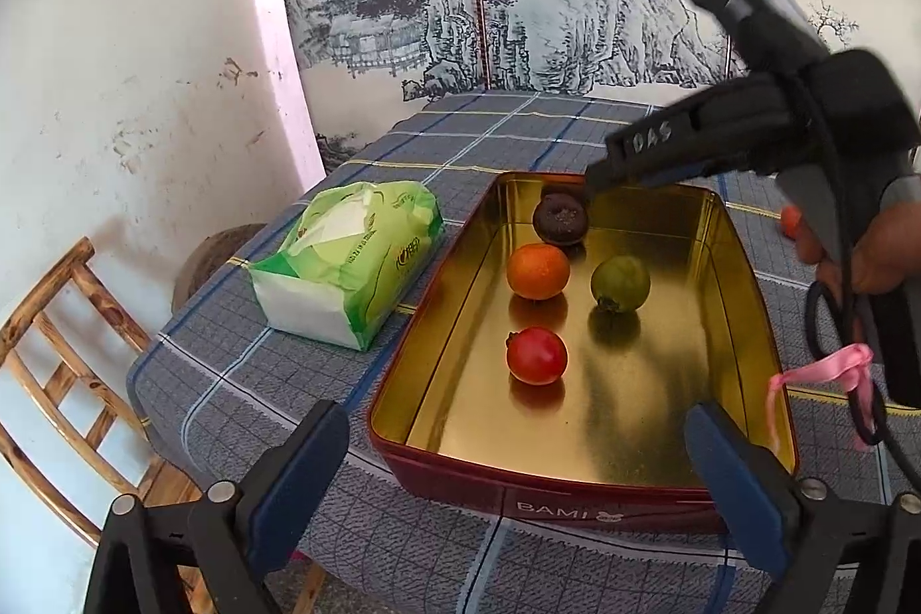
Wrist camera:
From the camera's view, which of the two is not the rightmost: the green tissue pack or the red fruit near (536, 356)? The green tissue pack
If this picture were rotated 180 degrees, would the green tissue pack end up to the left or right of the red fruit near (536, 356)? Right
For the green fruit near (619, 283) to come early in a sideways sweep across the picture, which side should the sweep start on, right or left? Right
